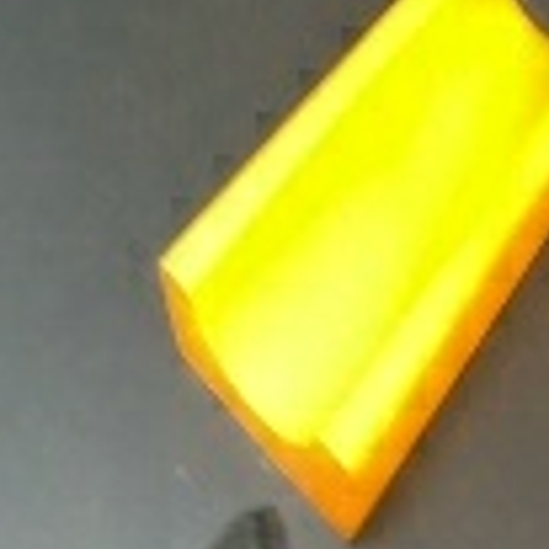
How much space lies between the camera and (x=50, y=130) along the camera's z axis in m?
0.210

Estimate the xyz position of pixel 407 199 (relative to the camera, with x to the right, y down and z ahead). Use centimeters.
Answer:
(2.9, -1.2, 17.8)

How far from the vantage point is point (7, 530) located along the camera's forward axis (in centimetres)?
17.1

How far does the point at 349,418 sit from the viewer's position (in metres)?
0.145

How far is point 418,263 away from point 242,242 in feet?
0.119

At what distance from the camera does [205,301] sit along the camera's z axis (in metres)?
0.161

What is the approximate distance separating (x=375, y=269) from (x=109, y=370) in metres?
0.058

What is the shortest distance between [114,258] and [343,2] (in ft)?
0.262

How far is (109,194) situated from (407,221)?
7.1cm

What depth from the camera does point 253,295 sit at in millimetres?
168

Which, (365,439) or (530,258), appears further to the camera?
(530,258)

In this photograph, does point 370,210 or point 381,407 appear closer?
point 381,407

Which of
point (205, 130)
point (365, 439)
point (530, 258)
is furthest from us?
point (205, 130)

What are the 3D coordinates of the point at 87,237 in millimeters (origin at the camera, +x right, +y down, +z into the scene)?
(-41, -7, 197)

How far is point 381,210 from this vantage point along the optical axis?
178mm

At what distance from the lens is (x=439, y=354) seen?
0.500 feet

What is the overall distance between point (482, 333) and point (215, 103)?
0.081m

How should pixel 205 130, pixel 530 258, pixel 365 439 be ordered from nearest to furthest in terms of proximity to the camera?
pixel 365 439 → pixel 530 258 → pixel 205 130

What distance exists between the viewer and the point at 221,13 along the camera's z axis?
22.3 cm

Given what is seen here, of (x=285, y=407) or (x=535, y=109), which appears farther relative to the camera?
(x=535, y=109)

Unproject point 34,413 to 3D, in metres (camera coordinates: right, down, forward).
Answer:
(-0.047, 0.020, 0.181)

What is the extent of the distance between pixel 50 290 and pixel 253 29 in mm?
72

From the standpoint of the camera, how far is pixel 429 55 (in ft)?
0.607
